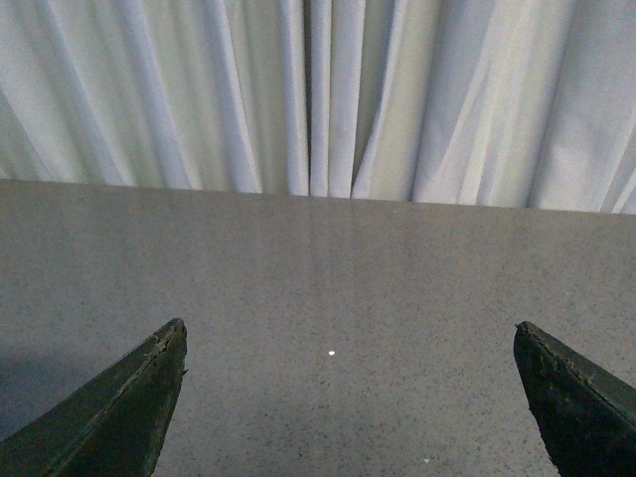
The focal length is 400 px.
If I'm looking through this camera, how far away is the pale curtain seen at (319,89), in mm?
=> 571 millimeters
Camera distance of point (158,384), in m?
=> 0.083 meters
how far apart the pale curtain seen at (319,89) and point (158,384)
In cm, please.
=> 55.0 centimeters
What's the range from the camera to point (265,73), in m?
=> 0.608 meters
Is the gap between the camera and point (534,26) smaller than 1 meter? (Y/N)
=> Y
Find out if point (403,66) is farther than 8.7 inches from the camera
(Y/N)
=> Y
